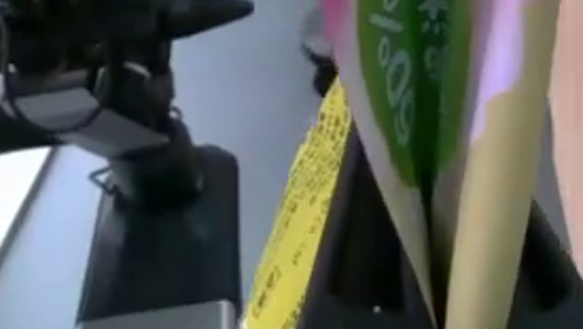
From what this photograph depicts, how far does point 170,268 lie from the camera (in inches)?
25.85

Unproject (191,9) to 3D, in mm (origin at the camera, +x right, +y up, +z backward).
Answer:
(-86, 134, -602)

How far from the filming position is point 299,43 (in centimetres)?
221.0

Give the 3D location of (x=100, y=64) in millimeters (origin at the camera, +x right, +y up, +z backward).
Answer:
(-160, 85, -595)

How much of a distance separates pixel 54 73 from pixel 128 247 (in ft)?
0.61

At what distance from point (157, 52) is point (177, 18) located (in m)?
0.03

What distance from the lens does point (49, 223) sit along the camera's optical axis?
2.04 m

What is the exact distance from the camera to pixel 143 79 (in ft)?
2.02

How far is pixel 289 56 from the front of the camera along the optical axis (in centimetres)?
219.9

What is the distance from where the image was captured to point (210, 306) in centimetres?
61.4

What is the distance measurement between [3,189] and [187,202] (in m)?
1.65

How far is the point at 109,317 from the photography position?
24.91 inches

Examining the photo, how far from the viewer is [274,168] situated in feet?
6.02

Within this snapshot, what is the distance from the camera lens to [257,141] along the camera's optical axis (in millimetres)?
1949

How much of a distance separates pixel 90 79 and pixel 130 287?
0.19m

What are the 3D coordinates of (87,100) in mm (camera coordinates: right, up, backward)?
(-170, 54, -596)

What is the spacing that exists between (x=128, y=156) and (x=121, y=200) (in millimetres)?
75
